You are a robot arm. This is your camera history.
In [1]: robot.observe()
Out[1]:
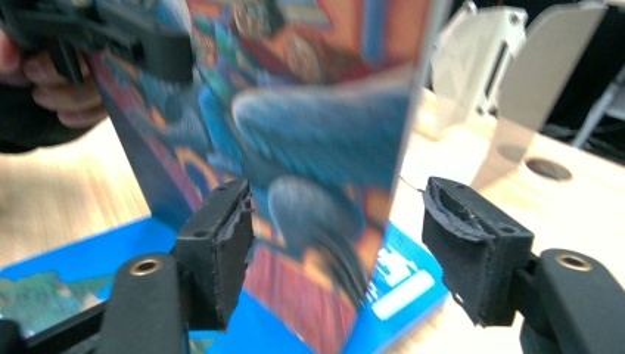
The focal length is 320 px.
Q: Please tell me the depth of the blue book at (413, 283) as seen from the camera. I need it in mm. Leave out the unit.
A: 192
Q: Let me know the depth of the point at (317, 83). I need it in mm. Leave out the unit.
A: 102
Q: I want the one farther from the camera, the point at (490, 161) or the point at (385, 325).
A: point at (490, 161)
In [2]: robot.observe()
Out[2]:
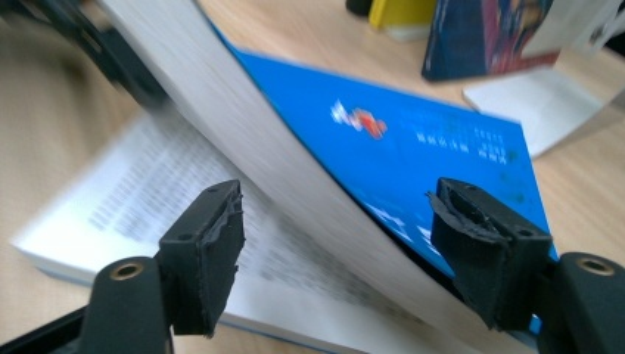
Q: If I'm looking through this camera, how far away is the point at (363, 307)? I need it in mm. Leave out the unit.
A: 157
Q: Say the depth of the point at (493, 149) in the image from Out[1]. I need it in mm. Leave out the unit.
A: 294
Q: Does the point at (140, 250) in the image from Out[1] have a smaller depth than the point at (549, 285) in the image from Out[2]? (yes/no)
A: no
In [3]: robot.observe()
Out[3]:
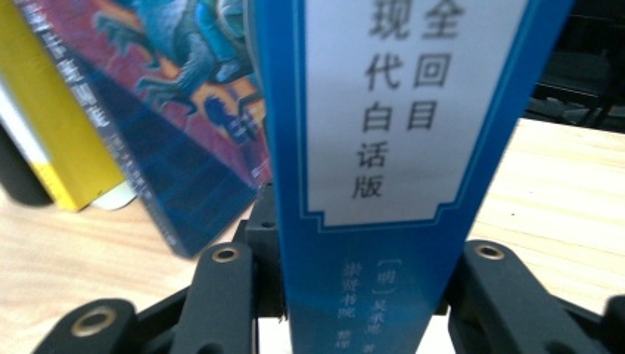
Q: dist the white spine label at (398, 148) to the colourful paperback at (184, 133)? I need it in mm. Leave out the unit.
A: 151
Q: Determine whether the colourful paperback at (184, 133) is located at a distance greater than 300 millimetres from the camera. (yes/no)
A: no
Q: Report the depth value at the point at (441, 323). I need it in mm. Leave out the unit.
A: 158
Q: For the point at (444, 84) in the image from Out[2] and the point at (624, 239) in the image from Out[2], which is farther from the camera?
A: point at (444, 84) in the image from Out[2]
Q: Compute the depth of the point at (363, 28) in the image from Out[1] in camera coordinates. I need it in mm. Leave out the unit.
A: 84
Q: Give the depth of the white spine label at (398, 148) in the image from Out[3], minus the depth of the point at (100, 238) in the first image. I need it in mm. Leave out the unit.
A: -173
